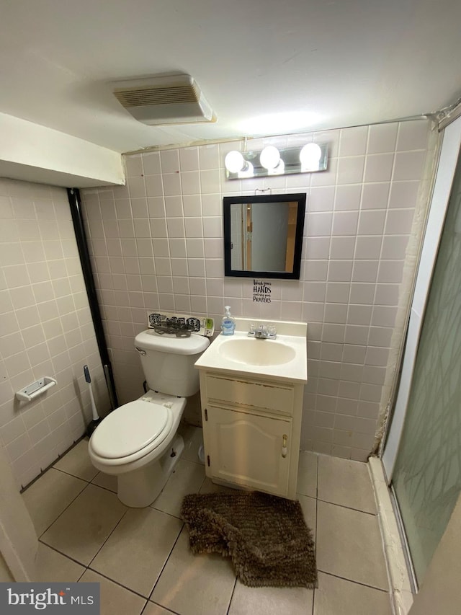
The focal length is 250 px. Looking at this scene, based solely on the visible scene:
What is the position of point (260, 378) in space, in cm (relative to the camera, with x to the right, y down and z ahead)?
(13, 30, 105)

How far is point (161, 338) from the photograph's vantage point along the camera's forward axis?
143 centimetres

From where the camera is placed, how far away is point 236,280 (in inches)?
53.9

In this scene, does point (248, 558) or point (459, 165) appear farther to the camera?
point (248, 558)

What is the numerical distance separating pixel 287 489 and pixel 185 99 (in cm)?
164

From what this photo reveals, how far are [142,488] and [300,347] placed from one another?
1068 mm

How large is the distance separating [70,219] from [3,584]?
1.56m

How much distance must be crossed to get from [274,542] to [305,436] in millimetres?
570

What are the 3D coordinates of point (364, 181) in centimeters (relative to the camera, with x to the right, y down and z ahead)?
(58, -55, 108)

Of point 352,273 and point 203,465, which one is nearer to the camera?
point 352,273

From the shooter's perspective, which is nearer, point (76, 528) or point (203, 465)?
point (76, 528)

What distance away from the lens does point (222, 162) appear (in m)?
1.22

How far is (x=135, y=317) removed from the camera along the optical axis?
5.33 ft

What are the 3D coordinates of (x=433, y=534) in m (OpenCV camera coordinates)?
(0.72, 0.80, 0.88)

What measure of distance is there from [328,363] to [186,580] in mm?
1129

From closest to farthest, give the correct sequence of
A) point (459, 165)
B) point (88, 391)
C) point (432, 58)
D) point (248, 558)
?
1. point (432, 58)
2. point (459, 165)
3. point (248, 558)
4. point (88, 391)

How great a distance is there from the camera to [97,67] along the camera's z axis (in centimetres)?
65

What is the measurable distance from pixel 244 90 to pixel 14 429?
71.1 inches

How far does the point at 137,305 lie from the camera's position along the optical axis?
1593 mm

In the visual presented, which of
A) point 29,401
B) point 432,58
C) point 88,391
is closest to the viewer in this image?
point 432,58

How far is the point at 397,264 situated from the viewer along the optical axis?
3.72ft

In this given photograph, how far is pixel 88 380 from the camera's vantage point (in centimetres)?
158

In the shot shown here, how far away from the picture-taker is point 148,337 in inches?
56.7
